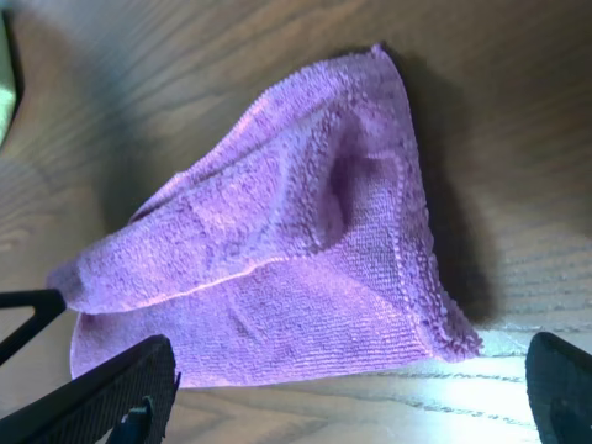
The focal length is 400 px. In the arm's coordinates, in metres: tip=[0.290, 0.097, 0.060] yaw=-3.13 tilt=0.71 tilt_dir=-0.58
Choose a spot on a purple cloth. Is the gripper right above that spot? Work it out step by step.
Purple cloth: pixel (336, 316)
Going straight down, the gripper lands at: (434, 314)
Error right in the image ~ -0.049 m
Error up in the image ~ -0.011 m
Image right, in the arm's axes = (cos(yaw), sin(yaw)) = (cos(-3.13), sin(-3.13)) = (-1.000, -0.012)
Image up, in the arm's axes = (-sin(yaw), cos(yaw)) = (0.012, -1.000)
Move = error right * image right + error up * image up = -0.049 * (-1.000, -0.012) + (-0.011) * (0.012, -1.000) = (0.049, 0.012) m
New position = tip + move = (0.290, 0.097) + (0.049, 0.012) = (0.339, 0.109) m
Length of the move = sqrt(0.049**2 + 0.012**2) = 0.050 m
Lined up (within 0.02 m)? 0.050 >= 0.02, so no
